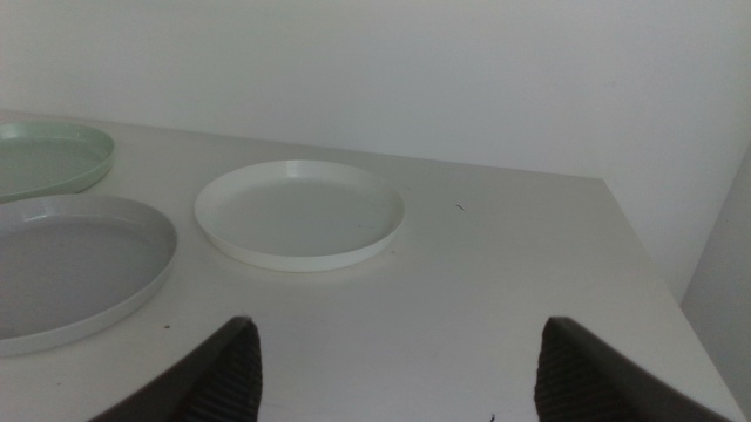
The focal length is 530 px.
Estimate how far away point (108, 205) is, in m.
0.468
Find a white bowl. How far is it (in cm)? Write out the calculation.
Position in the image: (299, 213)
Endpoints: (195, 216), (405, 216)
Span in pixels = 405 - 195 = 210 px
Actual span ≈ 18.4 cm
Distance = focal length * actual span / span in pixels = 530 * 18.4 / 210 = 46.4 cm
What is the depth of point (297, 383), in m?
0.322
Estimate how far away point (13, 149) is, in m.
0.571
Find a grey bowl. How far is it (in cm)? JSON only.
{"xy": [70, 264], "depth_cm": 40.3}
